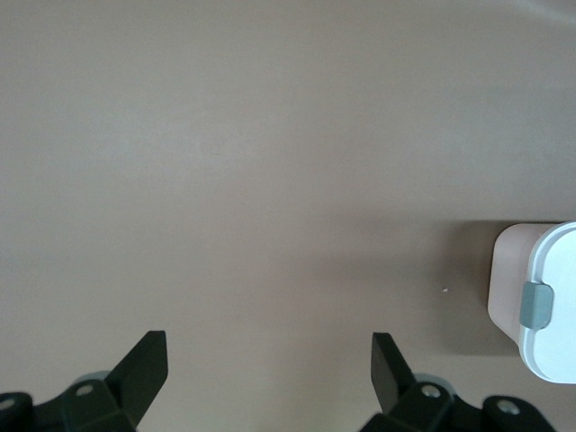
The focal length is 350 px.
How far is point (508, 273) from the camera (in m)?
0.557
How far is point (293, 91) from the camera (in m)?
0.595
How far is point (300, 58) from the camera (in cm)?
58.8
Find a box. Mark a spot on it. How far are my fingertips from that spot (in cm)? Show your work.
Where the fingertips would meet: pixel (269, 351), depth ≈ 16.4 cm
Box: pixel (549, 297), depth ≈ 47.9 cm
Forward = object depth - fingertip depth = 47.9 - 16.4 = 31.5 cm
Right of the fingertips ≈ 36.8 cm
Down from the fingertips ≈ 4.5 cm
Total distance = √(forward² + right² + down²) = √(31.5² + 36.8² + 4.5²) = 48.6 cm
